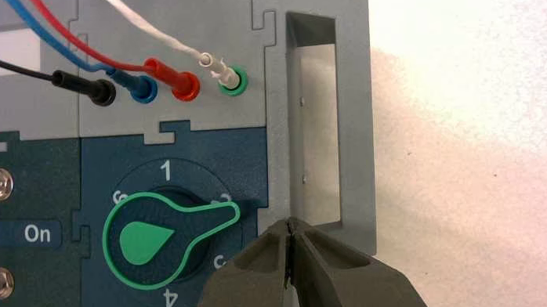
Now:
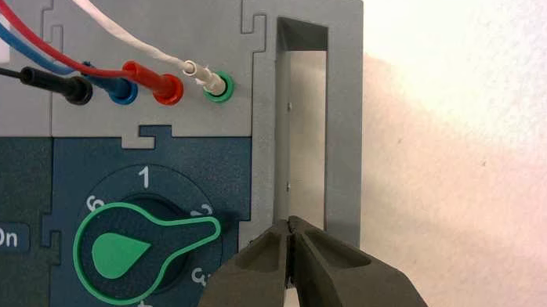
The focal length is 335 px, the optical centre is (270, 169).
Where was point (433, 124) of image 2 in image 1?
[445, 132]
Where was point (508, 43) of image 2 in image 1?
[521, 56]
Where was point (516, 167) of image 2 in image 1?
[527, 175]
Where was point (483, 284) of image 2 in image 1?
[490, 287]
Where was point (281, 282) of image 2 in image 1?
on the gripper
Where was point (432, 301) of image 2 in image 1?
[441, 301]
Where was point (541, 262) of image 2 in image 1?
out of view
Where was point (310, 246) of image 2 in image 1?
on the gripper
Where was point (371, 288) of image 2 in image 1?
on the gripper
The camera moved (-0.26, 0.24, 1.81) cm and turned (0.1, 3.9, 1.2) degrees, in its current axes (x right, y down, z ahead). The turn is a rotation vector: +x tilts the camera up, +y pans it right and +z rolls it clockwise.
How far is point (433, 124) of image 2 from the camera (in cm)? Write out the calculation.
Same point in image 1: (445, 132)
Lens distortion: small
Corrected for the turn = (445, 132) rotated by (-0.1, -3.9, -1.2) degrees = (416, 130)
Parallax in x = 416 - 433 = -17 px
Pixels from centre = 416 - 270 = 146 px
Depth = (focal length × move right - pixels from centre × move ahead) / parallax = (335 × (-0.26) - 146 × 1.81) / (-17) = (-87.1 - 264.26) / (-17) = -351.36 / (-17) = 20.7 cm
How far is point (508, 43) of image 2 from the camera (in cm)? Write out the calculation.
Same point in image 1: (521, 56)
Lens distortion: small
Corrected for the turn = (521, 56) rotated by (-0.1, -3.9, -1.2) degrees = (485, 57)
Parallax in x = 485 - 508 = -23 px
Pixels from centre = 485 - 270 = 215 px
Depth = (focal length × move right - pixels from centre × move ahead) / parallax = (335 × (-0.26) - 215 × 1.81) / (-23) = (-87.1 - 389.15) / (-23) = -476.25 / (-23) = 20.7 cm
